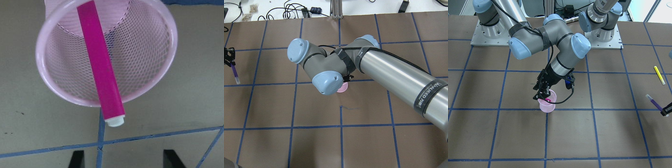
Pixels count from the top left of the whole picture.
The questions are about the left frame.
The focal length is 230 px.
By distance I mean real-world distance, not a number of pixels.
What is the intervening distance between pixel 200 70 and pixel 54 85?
23.2cm

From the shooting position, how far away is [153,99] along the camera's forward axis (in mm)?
336

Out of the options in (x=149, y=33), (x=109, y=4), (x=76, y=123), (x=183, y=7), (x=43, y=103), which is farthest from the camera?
(x=76, y=123)

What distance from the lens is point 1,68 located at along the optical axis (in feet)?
0.801

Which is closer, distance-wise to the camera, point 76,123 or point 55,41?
point 55,41

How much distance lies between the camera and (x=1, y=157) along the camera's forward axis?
35.3 centimetres

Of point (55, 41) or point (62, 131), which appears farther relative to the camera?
point (62, 131)

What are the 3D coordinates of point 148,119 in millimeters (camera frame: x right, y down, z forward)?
(59, 58, 367)

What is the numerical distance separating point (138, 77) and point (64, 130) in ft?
0.657

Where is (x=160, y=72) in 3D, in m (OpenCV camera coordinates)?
(0.035, -0.009, 0.162)

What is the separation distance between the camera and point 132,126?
372 mm

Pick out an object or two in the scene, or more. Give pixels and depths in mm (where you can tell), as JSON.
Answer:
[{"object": "long pink pen", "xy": [99, 68], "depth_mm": 152}, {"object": "round pink mesh cup", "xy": [144, 56]}]

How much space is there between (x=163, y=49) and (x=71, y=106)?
18.5 centimetres

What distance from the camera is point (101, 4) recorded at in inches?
8.36

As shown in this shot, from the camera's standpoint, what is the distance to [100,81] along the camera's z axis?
0.496 ft

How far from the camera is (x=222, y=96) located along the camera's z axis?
36.8 centimetres

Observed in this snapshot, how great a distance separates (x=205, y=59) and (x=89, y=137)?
0.210 meters

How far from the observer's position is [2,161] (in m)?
0.361
